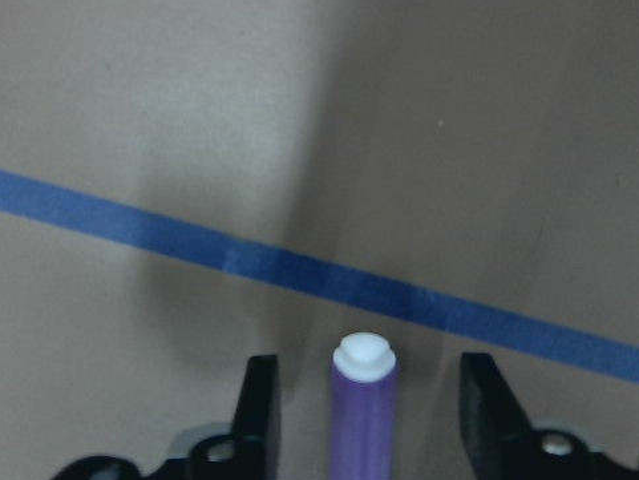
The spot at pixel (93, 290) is 0.000 m above the table.
